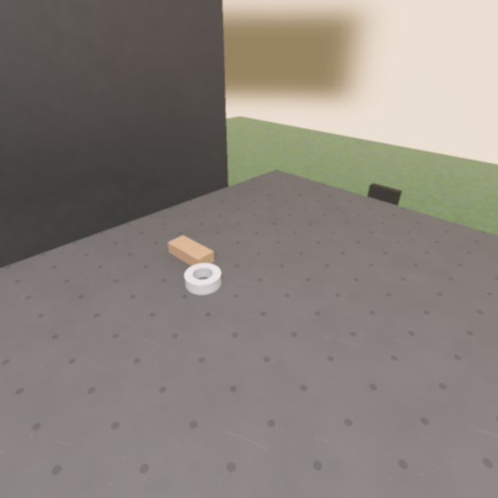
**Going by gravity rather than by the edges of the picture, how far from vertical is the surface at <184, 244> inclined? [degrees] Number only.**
89

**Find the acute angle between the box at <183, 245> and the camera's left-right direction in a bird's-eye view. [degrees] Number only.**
41

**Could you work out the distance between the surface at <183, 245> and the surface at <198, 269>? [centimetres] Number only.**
7

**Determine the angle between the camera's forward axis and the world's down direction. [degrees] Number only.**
58

